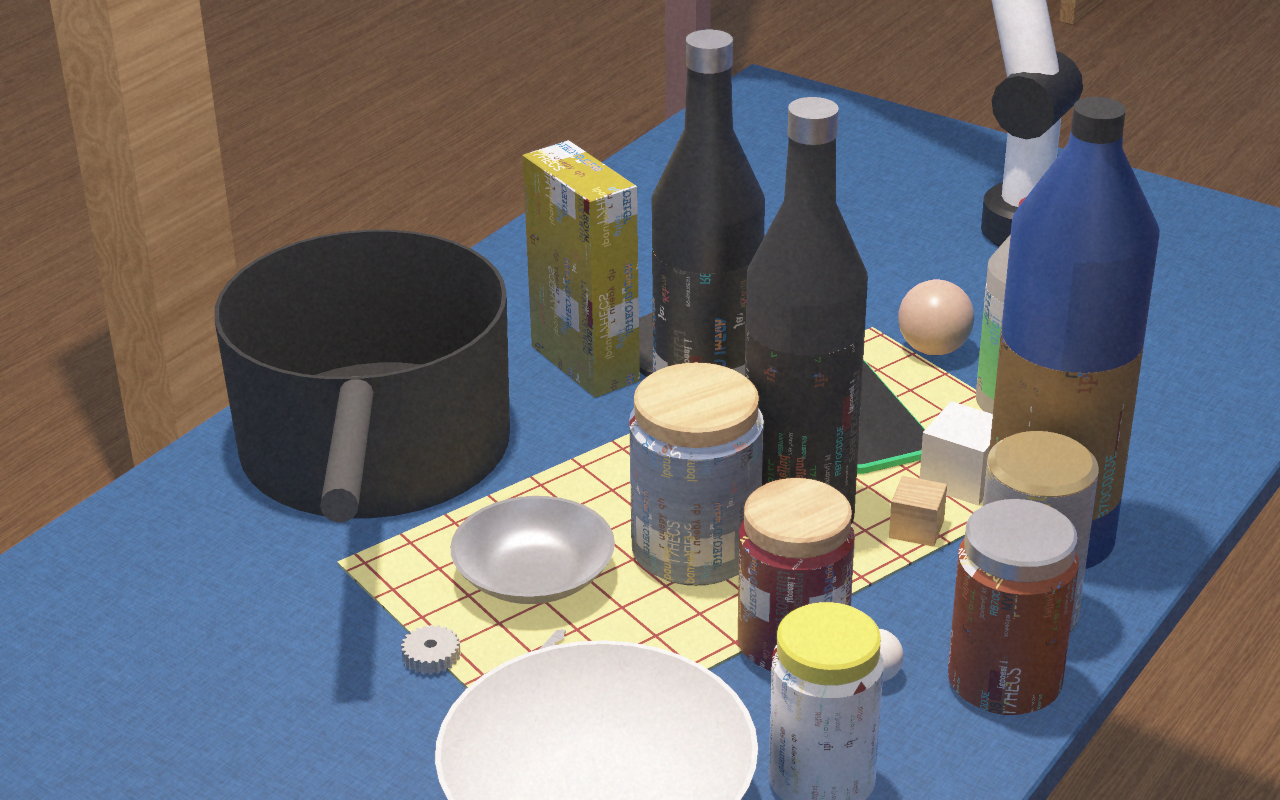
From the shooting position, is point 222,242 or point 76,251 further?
point 76,251

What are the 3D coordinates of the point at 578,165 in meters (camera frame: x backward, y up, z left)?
(-1.486, 0.168, 0.044)

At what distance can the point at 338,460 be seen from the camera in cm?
123.1

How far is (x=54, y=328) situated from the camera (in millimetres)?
3375

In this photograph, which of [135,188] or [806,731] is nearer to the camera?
[806,731]

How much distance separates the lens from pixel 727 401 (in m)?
1.299

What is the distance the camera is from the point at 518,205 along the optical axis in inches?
145.86

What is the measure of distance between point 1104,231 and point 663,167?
2.219 ft

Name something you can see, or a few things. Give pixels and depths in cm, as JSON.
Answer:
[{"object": "gear", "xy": [431, 649], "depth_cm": 128.0}, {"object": "block", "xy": [958, 451], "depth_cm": 139.9}]

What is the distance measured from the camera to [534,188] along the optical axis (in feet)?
4.932

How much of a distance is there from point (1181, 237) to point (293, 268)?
2.407 feet

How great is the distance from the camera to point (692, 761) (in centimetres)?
119.2

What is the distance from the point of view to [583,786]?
1187mm

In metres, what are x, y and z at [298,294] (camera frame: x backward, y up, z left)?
(-1.516, 0.077, 0.249)

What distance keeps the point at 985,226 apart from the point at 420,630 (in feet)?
2.168

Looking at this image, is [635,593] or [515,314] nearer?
[635,593]

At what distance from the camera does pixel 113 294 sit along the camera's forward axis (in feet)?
8.641

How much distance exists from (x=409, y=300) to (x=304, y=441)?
0.193 metres
